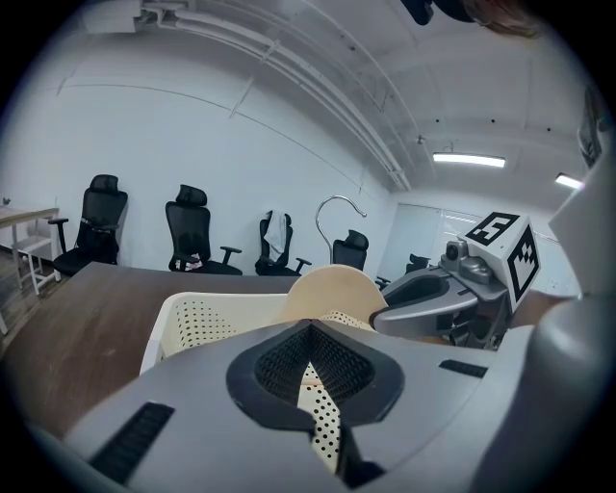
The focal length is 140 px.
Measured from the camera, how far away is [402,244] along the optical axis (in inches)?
121.35

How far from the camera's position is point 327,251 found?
8.122 feet

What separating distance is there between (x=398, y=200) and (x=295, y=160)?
9.407 ft

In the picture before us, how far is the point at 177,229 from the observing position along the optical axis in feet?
3.38

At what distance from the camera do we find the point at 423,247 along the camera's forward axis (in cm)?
271.8

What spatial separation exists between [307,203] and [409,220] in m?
2.60

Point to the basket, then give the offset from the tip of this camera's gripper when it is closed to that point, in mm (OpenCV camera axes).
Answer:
(193, 319), offset (-177, 52, 62)

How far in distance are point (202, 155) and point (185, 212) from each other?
0.66 m

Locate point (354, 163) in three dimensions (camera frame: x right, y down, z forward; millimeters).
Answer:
(889, -1605, 2431)

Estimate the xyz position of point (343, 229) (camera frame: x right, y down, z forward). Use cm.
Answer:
(65.3, -34.5, 258.9)

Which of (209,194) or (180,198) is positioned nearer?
(180,198)

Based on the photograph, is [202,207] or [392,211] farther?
[392,211]

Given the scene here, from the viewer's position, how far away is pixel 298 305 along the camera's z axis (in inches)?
5.03

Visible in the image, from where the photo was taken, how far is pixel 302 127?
1.72m

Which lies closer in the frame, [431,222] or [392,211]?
[431,222]

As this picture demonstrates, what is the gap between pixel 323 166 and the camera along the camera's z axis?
2.07 meters

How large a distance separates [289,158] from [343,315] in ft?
6.78

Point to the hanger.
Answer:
(332, 288)

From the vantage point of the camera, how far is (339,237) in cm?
256.6
